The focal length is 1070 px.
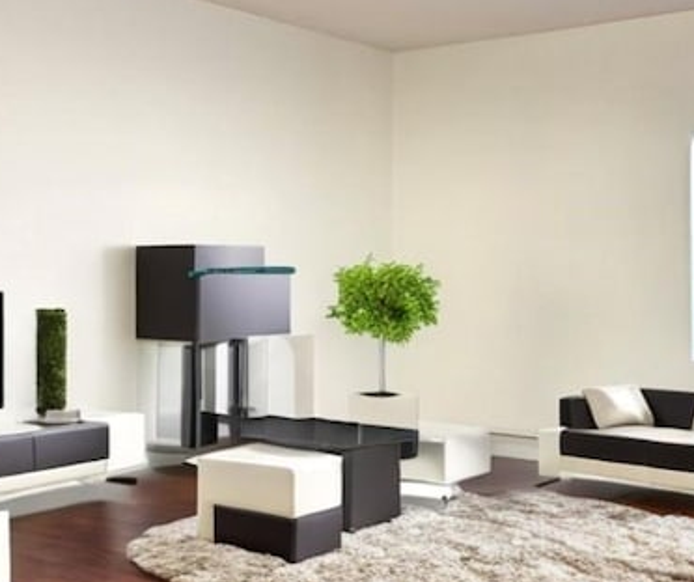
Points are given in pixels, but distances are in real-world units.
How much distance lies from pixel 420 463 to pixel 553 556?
153 cm

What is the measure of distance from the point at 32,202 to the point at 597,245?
3783mm

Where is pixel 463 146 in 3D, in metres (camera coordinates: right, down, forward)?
(0.90, -1.12, 8.21)

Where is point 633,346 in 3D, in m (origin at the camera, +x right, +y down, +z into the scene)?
(1.97, 0.38, 7.31)

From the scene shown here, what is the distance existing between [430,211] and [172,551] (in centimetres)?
421

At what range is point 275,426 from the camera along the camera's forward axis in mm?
5709

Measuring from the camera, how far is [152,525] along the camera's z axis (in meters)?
5.56

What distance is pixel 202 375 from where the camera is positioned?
21.6 feet

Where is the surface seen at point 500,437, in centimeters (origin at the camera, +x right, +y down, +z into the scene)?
(113, 107, 792)

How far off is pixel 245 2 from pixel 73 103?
4.65 feet

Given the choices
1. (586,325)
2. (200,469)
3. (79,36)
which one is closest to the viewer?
(200,469)

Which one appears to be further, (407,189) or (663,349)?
(407,189)

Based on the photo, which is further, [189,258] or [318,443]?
[189,258]

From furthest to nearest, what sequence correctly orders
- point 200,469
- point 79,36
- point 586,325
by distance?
1. point 586,325
2. point 79,36
3. point 200,469

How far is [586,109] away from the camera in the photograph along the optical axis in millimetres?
7511

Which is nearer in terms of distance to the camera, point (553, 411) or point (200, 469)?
point (200, 469)

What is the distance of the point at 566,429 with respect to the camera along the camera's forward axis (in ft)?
21.2

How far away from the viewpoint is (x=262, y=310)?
22.5ft

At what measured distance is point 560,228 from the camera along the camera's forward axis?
25.2 feet

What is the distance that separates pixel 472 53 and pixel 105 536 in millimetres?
4592

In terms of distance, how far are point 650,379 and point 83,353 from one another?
3.68 meters

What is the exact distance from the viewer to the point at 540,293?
779 centimetres

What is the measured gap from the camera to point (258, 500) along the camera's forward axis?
4819mm
